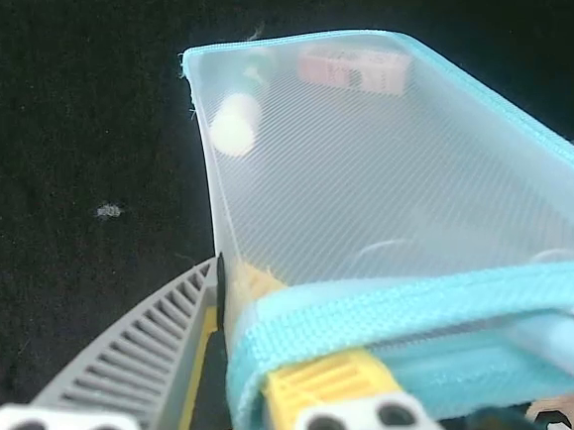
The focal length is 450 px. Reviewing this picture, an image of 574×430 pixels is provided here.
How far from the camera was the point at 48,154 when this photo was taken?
264 mm

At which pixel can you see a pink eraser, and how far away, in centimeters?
[351,68], 25.9 centimeters

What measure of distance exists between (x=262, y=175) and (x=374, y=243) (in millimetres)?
58

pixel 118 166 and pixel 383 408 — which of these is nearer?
pixel 383 408

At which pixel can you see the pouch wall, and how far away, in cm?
(379, 172), 20.7 cm

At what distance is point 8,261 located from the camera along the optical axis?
26.5 cm

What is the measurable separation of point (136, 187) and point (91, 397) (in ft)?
0.670

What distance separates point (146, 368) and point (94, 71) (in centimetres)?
22.7

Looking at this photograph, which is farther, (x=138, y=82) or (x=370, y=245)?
(x=138, y=82)

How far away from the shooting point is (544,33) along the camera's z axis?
0.284 m

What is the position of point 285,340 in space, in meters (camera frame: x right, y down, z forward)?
(0.000, 0.026, 0.093)

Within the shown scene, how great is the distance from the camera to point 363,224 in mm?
185

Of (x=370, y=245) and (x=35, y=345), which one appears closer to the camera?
(x=370, y=245)

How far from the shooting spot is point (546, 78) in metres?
0.285

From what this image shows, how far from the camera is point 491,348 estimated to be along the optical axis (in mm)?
125

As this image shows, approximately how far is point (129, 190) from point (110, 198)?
12mm

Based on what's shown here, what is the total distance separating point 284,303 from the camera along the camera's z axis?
0.102 m

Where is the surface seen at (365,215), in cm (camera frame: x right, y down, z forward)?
(3.3, 0.0, 19.0)

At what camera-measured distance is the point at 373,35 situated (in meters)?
0.266
